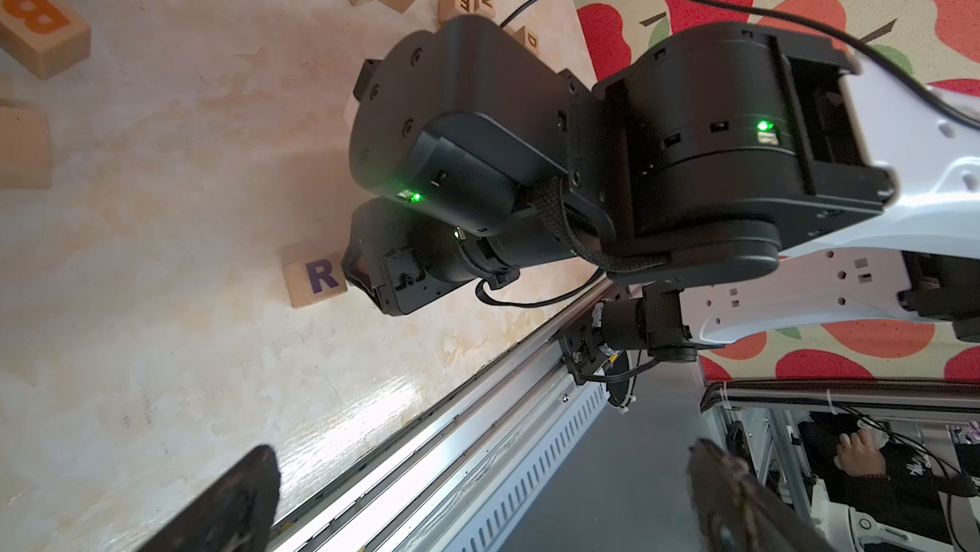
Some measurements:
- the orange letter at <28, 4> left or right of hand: left
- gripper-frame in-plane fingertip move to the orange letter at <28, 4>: 22.5 cm left, 9.2 cm up
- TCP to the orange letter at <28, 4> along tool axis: 16.8 cm
